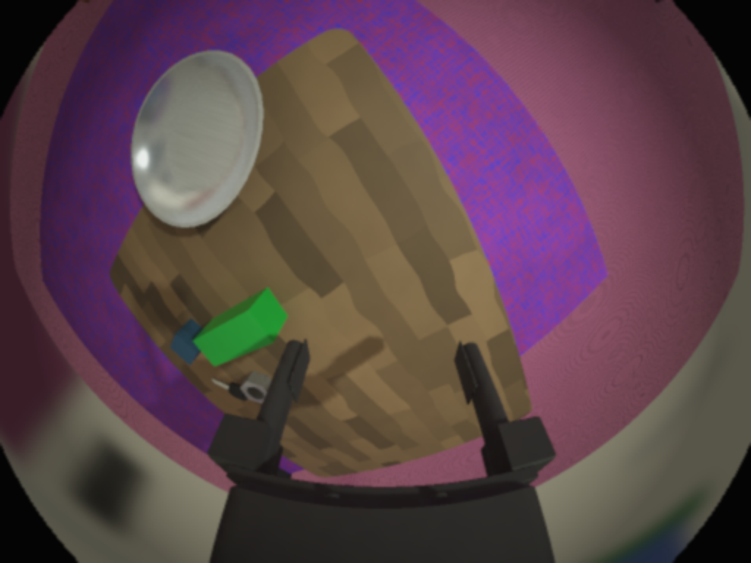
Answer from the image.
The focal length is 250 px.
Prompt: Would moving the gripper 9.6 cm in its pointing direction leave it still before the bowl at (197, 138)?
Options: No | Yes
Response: No

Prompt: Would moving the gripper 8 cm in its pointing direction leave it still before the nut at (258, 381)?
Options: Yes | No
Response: No

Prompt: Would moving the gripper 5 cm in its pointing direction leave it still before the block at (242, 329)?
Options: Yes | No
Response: No

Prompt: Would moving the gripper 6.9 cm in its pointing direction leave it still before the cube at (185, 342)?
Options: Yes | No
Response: No

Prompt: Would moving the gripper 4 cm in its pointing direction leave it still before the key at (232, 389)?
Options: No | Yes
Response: Yes

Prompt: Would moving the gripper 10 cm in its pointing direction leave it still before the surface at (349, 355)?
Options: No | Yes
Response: No

